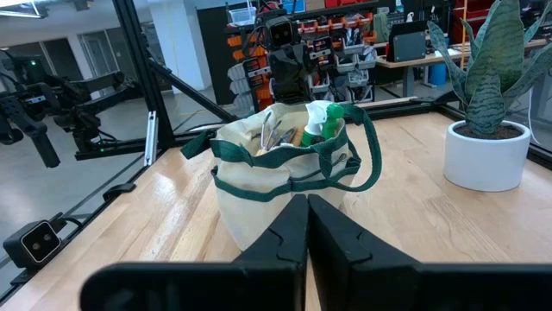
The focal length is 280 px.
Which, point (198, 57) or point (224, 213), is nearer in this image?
point (224, 213)

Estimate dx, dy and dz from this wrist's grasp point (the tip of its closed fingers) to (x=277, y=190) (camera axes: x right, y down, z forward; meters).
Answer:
(-0.010, 0.011, 0.148)

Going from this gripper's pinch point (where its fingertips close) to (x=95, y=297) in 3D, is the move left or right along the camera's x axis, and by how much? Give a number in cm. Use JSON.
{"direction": "left", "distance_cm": 3.5}

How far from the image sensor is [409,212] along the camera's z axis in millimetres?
365

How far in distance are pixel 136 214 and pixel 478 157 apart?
52.1 centimetres

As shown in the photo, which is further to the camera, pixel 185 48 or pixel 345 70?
pixel 185 48

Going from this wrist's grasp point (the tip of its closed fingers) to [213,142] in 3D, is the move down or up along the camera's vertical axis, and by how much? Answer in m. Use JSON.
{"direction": "up", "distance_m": 0.033}

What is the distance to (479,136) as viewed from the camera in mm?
382

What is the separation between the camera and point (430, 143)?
54.6cm

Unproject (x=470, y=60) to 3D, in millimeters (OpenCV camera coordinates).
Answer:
(251, -126, 360)

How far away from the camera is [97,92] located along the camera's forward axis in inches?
32.90

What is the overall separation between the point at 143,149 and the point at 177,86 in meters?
0.21

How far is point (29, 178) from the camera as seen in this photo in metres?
3.21

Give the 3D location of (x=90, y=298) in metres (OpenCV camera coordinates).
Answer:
(-0.025, 0.018, 0.037)

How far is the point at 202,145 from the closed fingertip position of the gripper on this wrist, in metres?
0.23

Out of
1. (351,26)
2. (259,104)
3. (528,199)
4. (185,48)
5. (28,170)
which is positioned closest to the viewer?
(528,199)

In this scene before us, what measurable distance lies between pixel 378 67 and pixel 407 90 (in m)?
0.33

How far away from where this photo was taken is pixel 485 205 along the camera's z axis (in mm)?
355

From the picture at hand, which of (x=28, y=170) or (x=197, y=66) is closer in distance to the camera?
(x=28, y=170)

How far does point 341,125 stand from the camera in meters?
0.29

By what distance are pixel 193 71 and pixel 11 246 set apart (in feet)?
16.91

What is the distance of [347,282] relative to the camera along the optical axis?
61 mm

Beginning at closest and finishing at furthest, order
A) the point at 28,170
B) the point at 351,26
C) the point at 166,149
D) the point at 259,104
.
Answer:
the point at 166,149
the point at 351,26
the point at 259,104
the point at 28,170

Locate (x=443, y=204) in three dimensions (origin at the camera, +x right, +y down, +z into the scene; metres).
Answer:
(0.222, 0.061, 0.370)

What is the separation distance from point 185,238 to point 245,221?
0.491 feet

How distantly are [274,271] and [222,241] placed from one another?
0.36 metres

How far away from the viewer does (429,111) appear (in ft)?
2.35
